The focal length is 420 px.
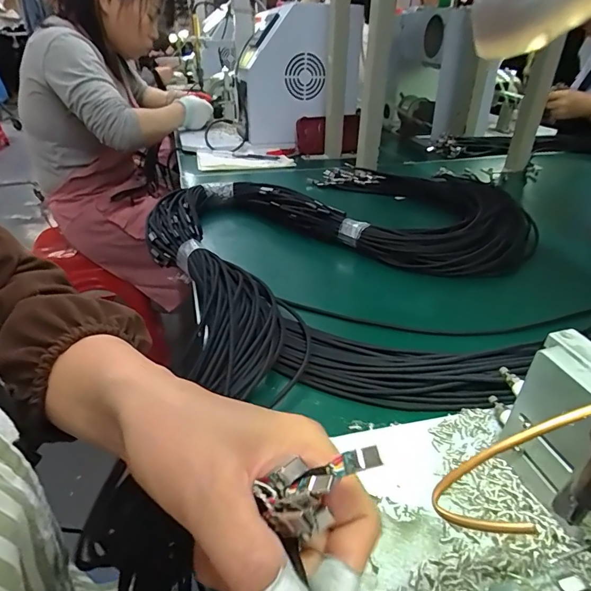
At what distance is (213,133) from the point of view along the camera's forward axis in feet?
3.373

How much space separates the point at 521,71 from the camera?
1153 millimetres

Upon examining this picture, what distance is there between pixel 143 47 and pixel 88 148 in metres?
0.281

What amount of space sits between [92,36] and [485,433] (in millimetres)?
1156

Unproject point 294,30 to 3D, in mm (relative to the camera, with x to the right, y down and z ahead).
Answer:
(-3, -595, 944)

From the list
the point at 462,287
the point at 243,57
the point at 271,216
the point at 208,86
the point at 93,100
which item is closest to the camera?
the point at 462,287

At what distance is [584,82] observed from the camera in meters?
1.284

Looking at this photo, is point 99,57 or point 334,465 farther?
point 99,57

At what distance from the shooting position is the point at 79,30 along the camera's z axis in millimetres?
964

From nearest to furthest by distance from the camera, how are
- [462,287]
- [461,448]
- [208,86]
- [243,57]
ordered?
1. [461,448]
2. [462,287]
3. [243,57]
4. [208,86]

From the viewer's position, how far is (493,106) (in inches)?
48.65

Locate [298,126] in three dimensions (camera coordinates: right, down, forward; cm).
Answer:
(0.8, -37.0, 92.0)

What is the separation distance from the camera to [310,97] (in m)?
0.955

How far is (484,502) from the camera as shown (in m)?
0.238

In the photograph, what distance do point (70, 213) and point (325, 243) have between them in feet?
2.653

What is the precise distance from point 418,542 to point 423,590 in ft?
0.078

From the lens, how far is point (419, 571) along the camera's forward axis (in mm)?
208

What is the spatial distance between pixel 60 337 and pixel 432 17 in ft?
3.466

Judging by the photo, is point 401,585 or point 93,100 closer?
point 401,585

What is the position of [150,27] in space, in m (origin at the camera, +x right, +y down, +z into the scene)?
(-0.353, -0.653, 1.025)

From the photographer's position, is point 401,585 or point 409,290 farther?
point 409,290

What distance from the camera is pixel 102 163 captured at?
1.041 m

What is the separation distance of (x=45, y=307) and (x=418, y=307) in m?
0.411
